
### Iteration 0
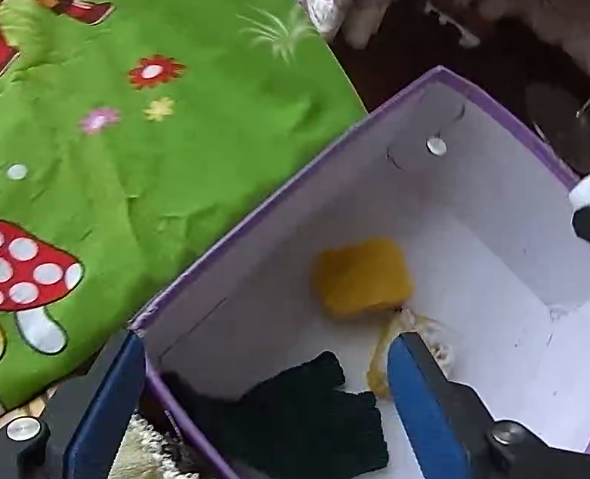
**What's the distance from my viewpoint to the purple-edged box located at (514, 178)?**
It's 35.5 cm away.

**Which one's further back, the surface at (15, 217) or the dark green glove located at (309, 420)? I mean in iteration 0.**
That's the dark green glove located at (309, 420).


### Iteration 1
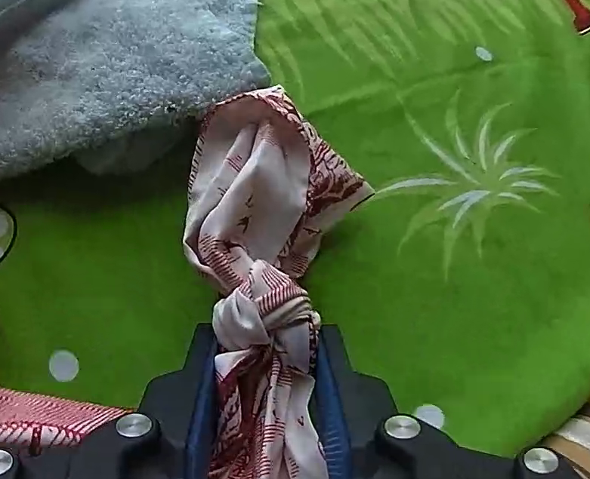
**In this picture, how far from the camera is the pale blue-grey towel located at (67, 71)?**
13.4 cm, roughly.

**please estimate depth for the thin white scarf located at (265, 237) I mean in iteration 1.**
12.2 cm from the camera.

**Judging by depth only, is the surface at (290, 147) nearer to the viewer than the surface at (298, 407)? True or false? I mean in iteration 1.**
false

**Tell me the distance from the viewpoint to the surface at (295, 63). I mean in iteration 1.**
Close to 18.8 cm.

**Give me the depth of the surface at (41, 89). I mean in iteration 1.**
The depth is 13.4 cm.

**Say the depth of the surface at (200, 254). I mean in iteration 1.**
Around 11.6 cm.

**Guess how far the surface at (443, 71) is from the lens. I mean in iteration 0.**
About 32.7 cm.

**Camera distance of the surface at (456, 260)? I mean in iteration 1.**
Around 15.9 cm.

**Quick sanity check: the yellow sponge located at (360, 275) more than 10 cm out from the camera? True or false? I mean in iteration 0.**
true

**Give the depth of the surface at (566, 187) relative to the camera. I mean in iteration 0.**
Somewhere near 32.7 cm.

